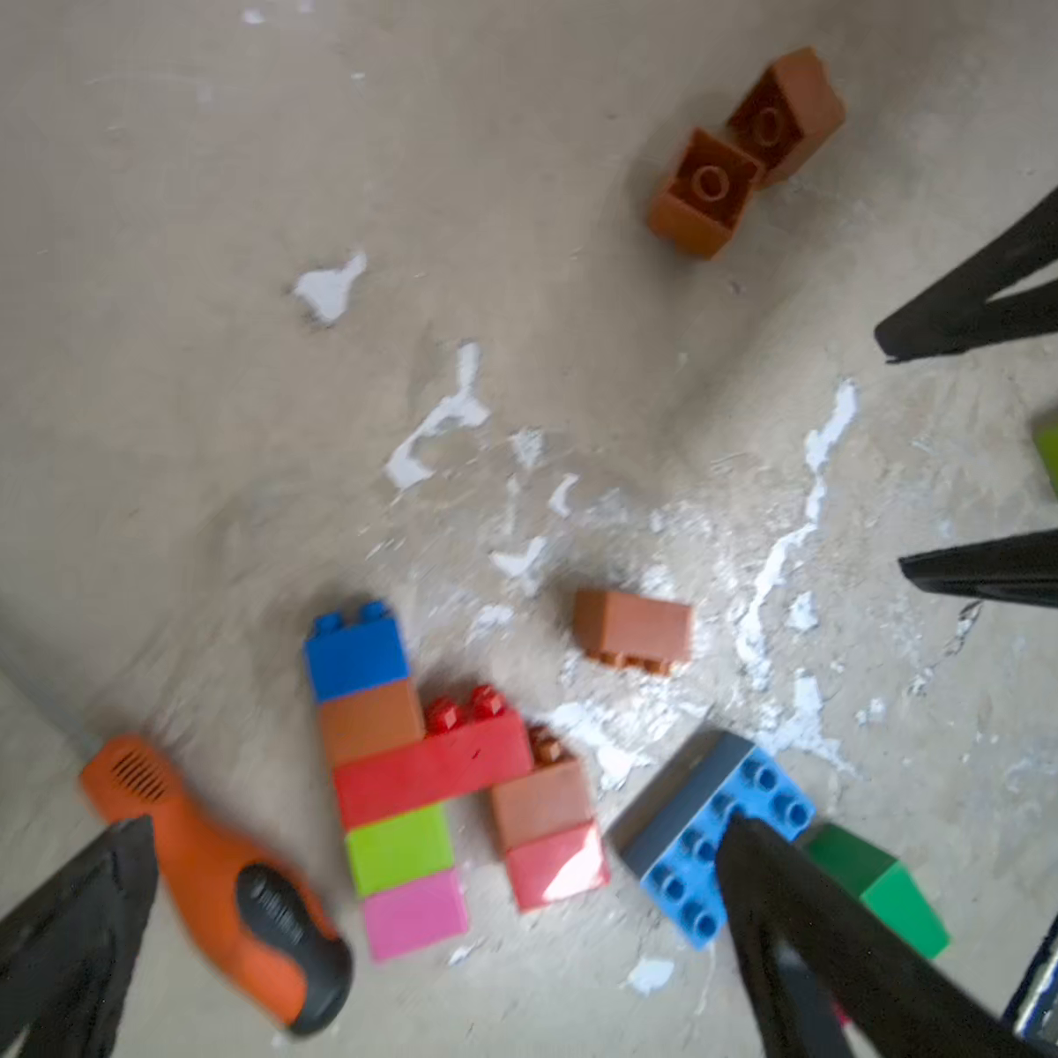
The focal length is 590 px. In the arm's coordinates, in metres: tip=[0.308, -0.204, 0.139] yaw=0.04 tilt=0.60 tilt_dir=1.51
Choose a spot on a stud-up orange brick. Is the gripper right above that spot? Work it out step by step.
Stud-up orange brick: pixel (629, 629)
Where the gripper would land: (422, 727)
Offset right in the image ≈ 0.070 m
Offset up in the image ≈ 0.028 m
Image right, in the arm's axes = (cos(yaw), sin(yaw)) = (cos(0.04), sin(0.04)) = (0.999, 0.040)
Image up, in the arm's axes = (-sin(yaw), cos(yaw)) = (-0.040, 0.999)
Move = offset right × image right + offset up × image up = 0.070 × (0.999, 0.040) + 0.028 × (-0.040, 0.999) = (0.069, 0.031) m
Target = tip + move = (0.308, -0.204) + (0.069, 0.031) = (0.377, -0.173) m
Length of the move = √(0.069² + 0.031²) = 0.076 m
Lined up (within 0.02 m)? 0.076 ≥ 0.02, so no
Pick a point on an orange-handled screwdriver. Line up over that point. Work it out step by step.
Orange-handled screwdriver: pixel (252, 916)
Where the gripper would land: (422, 727)
Offset right in the image ≈ -0.052 m
Offset up in the image ≈ -0.052 m
Image right, in the arm's axes = (cos(yaw), sin(yaw)) = (cos(0.04), sin(0.04)) = (0.999, 0.040)
Image up, in the arm's axes = (-sin(yaw), cos(yaw)) = (-0.040, 0.999)
Move = offset right × image right + offset up × image up = -0.052 × (0.999, 0.040) + (-0.052) × (-0.040, 0.999) = (-0.050, -0.054) m
Target = tip + move = (0.308, -0.204) + (-0.050, -0.054) = (0.258, -0.258) m
Length of the move = √((-0.050)² + (-0.054)²) = 0.074 m
Lined up before moving (within 0.02 m)? 0.074 ≥ 0.02, so no
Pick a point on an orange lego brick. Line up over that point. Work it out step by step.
Orange lego brick: pixel (787, 115)
Where the gripper would land: (422, 727)
Offset right in the image ≈ 0.143 m
Offset up in the image ≈ 0.214 m
Image right, in the arm's axes = (cos(yaw), sin(yaw)) = (cos(0.04), sin(0.04)) = (0.999, 0.040)
Image up, in the arm's axes = (-sin(yaw), cos(yaw)) = (-0.040, 0.999)
Move = offset right × image right + offset up × image up = 0.143 × (0.999, 0.040) + 0.214 × (-0.040, 0.999) = (0.134, 0.220) m
Target = tip + move = (0.308, -0.204) + (0.134, 0.220) = (0.442, 0.016) m
Length of the move = √(0.134² + 0.220²) = 0.258 m
Lined up before moving (within 0.02 m)? 0.258 ≥ 0.02, so no
